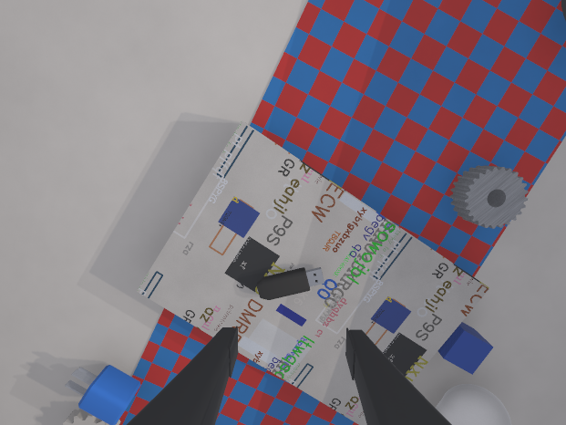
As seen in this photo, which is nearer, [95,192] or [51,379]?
[95,192]

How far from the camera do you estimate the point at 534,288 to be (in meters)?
0.293

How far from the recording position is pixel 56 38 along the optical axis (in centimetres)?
26.0

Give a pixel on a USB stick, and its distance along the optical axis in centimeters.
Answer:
[289,283], 25.5 centimeters

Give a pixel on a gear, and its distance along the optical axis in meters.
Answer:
(499,200), 0.262 meters

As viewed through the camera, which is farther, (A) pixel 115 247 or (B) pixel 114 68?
(A) pixel 115 247

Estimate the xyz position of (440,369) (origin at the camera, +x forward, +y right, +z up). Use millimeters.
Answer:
(308, 143, -143)

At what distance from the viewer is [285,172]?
25.1 cm

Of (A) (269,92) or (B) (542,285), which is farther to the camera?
(B) (542,285)

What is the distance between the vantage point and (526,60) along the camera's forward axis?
25.9 centimetres

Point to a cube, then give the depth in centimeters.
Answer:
(466, 348), 27.2 centimeters

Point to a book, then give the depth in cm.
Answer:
(307, 229), 25.8 cm

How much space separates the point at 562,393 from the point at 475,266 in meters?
0.153

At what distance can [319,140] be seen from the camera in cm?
27.1

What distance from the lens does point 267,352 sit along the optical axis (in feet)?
0.909

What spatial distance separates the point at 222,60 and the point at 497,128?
0.725 feet

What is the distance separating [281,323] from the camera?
0.272 m

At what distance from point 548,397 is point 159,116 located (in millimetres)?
424

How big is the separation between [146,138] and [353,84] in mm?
169

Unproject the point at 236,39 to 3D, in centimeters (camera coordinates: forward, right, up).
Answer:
(25.9, -3.6, 13.2)

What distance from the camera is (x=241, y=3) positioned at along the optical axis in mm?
255

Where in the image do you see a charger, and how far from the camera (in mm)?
(105, 392), 280 mm
